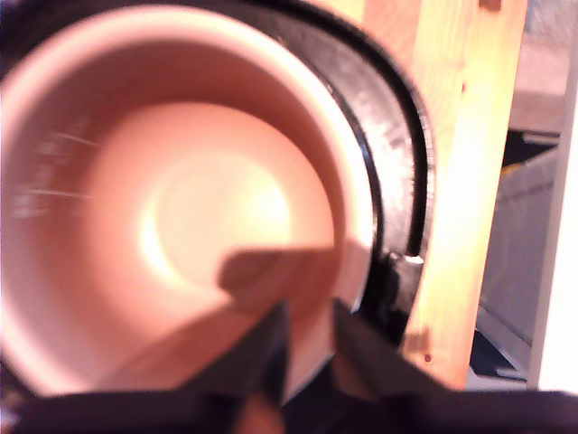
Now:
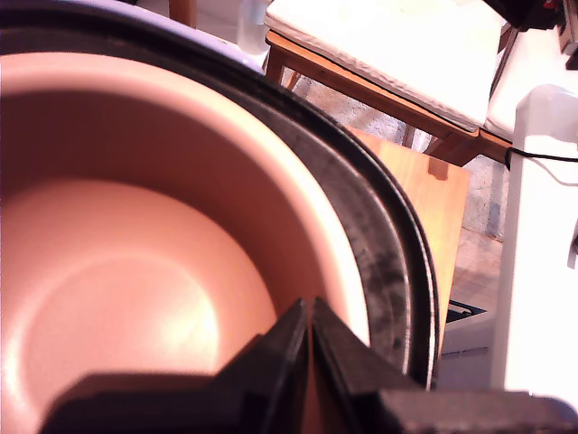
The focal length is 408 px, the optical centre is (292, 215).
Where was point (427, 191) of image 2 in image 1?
[479, 29]
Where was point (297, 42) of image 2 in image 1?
out of view
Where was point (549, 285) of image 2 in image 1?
out of view
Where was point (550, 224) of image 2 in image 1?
out of view
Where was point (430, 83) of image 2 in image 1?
out of view
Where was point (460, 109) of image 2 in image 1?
out of view
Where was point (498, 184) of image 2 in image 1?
out of view
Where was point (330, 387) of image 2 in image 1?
on the gripper
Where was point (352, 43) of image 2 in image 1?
out of view
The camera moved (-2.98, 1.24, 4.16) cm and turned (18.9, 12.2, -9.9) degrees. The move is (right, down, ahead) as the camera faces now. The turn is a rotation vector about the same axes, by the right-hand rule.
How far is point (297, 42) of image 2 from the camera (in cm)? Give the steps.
Match in image 1: out of view, so can't triangulate
Depth by eye ≈ 56.2 cm
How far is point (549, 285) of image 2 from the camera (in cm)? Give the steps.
Match in image 1: out of view, so can't triangulate
Depth by eye ≈ 36.2 cm
